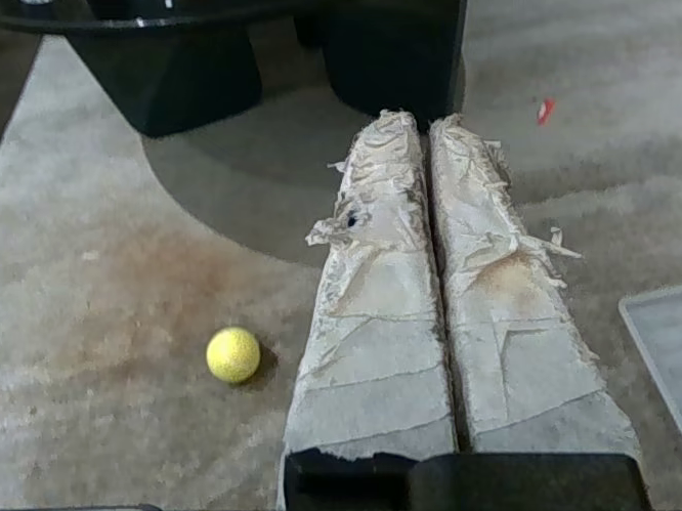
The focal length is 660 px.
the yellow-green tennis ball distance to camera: 0.81 m
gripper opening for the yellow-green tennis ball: 0.07 m
